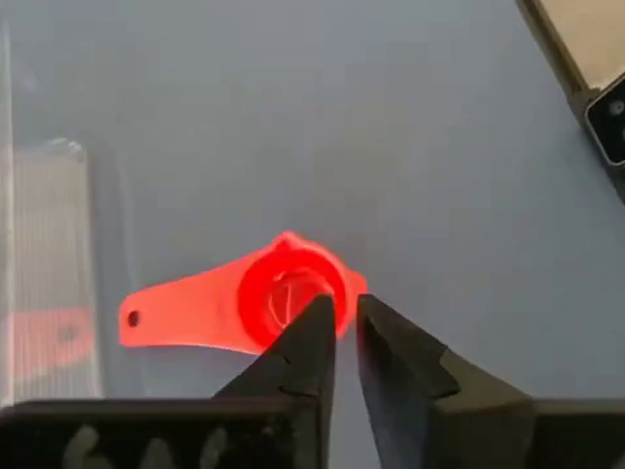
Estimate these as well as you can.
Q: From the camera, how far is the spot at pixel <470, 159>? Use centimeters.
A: Somewhere near 27.3 cm.
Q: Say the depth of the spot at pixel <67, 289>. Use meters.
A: I'd say 0.243 m.
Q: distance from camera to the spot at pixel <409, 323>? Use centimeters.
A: 8.7 cm, roughly.
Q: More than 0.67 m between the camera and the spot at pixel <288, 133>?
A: no
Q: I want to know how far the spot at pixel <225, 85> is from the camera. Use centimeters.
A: The depth is 28.7 cm.
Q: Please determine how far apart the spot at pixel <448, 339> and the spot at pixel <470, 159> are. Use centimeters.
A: 11.6 cm or so.
